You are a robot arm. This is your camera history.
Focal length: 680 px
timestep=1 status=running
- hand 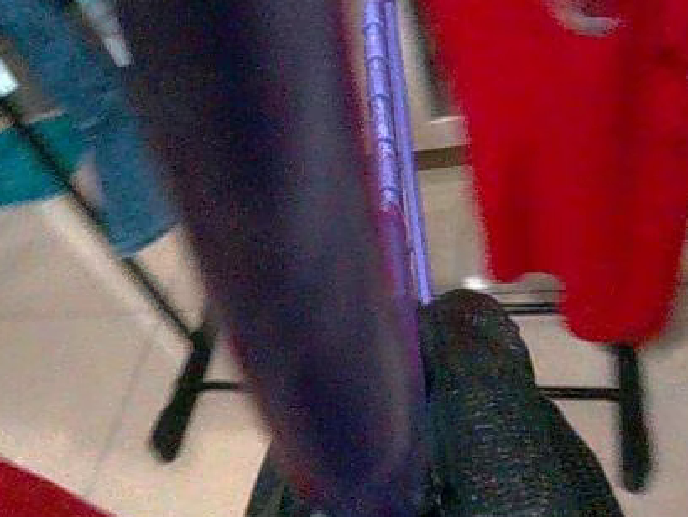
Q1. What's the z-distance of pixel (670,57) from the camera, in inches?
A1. 20.1 in.

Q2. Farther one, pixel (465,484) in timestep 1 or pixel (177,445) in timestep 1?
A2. Pixel (177,445) in timestep 1.

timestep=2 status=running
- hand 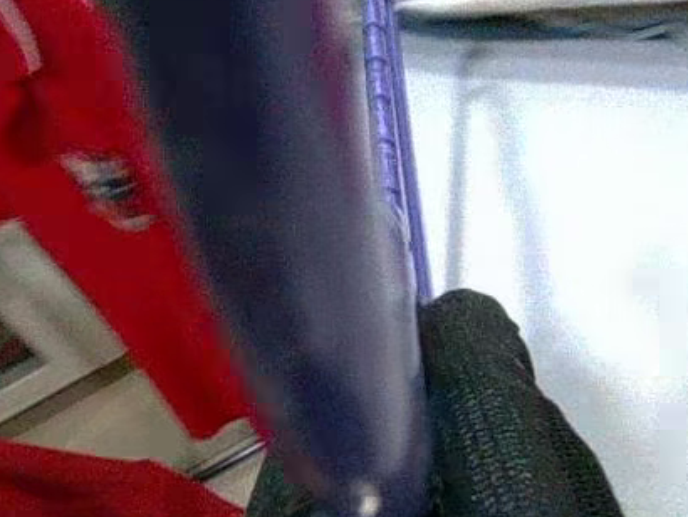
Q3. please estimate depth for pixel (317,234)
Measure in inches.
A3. 3.0 in.

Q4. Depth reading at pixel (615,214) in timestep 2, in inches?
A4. 8.7 in.

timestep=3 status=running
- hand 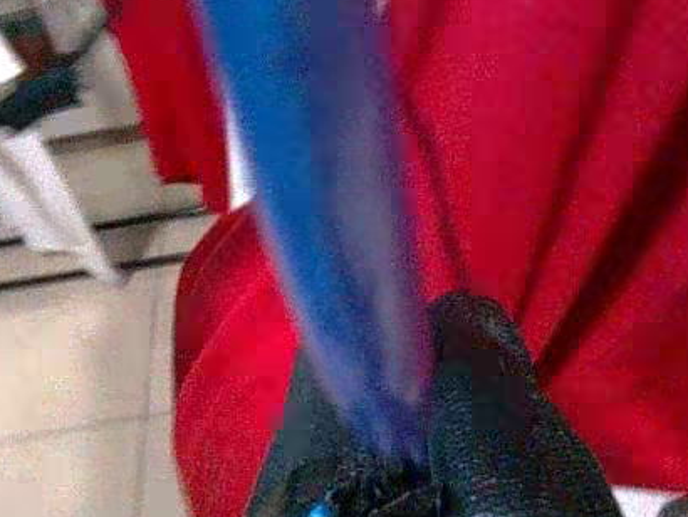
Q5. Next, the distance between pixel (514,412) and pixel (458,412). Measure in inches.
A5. 0.2 in.

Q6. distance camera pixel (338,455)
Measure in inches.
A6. 2.4 in.

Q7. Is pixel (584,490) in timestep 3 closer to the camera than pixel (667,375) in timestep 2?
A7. Yes.

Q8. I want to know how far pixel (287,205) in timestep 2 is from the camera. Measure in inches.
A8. 3.0 in.

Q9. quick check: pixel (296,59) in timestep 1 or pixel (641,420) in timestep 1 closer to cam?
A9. Pixel (296,59) in timestep 1.

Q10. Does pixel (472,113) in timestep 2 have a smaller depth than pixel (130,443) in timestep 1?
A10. Yes.

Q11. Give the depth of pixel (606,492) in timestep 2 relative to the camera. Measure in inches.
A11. 2.4 in.

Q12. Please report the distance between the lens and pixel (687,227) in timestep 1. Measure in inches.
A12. 24.3 in.

